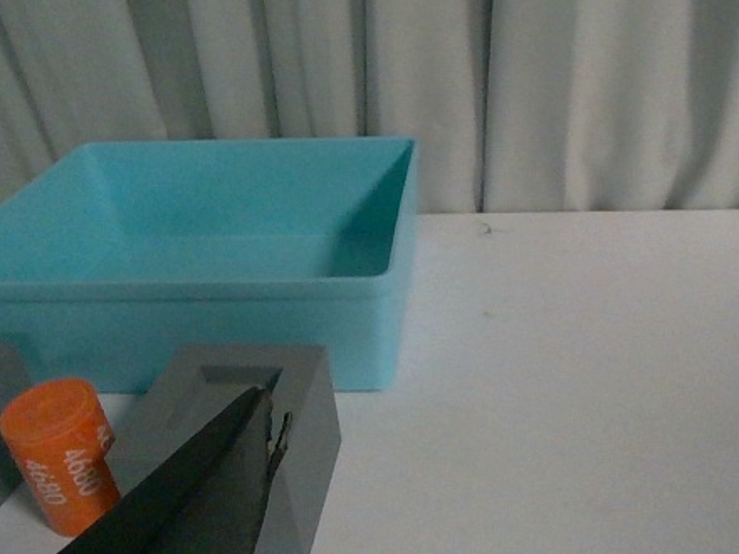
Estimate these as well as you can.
To aim directly at the orange cylinder seen at column 62, row 452, the end effector must shift, in its own camera frame, down.
From the hand's current position, the orange cylinder seen at column 62, row 452 is to the left.
Relative to the gripper's fingertips, the rectangular-recess cube seen at column 308, row 445 is positioned 3.6 inches left, 8.2 inches down and 7.2 inches forward.
